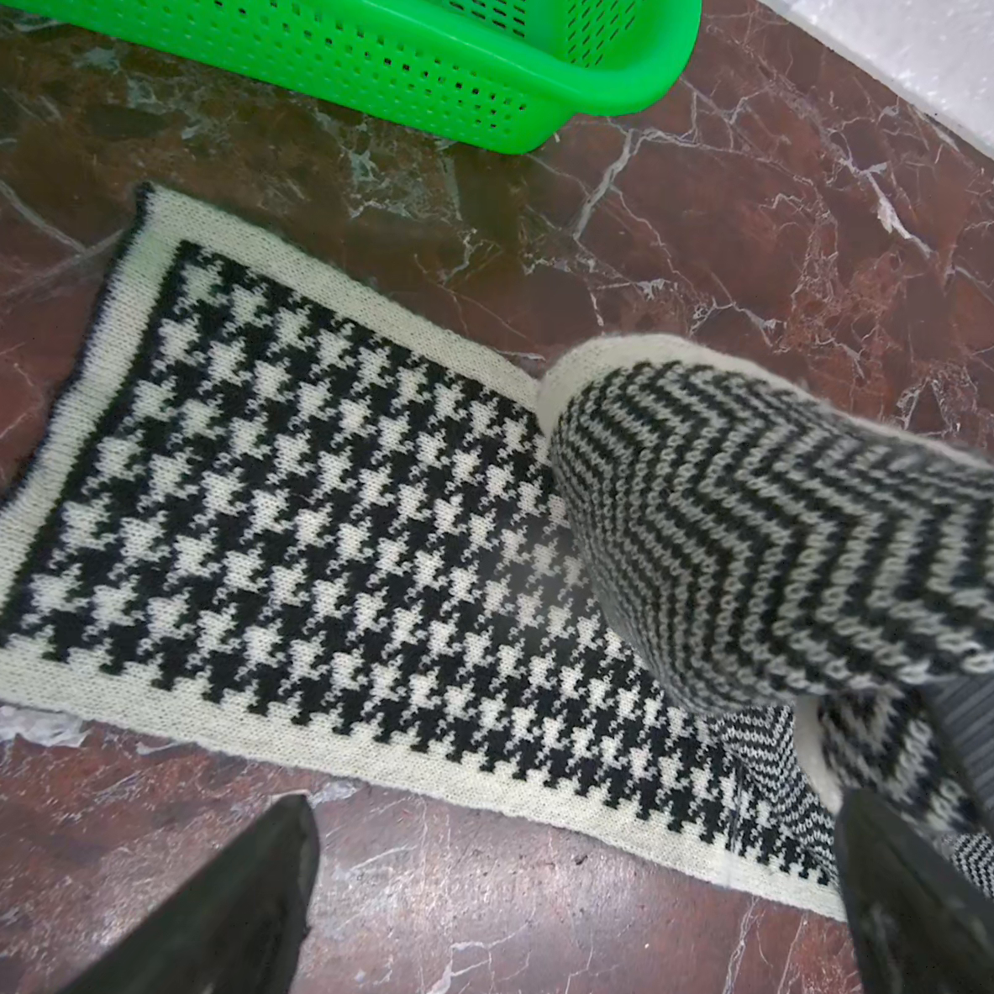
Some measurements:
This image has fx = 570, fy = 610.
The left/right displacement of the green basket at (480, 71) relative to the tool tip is 3.5 cm to the left.
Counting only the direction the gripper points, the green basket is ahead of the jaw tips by 18.9 cm.
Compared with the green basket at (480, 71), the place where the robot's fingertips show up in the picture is lower.
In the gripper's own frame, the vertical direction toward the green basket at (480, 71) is up.
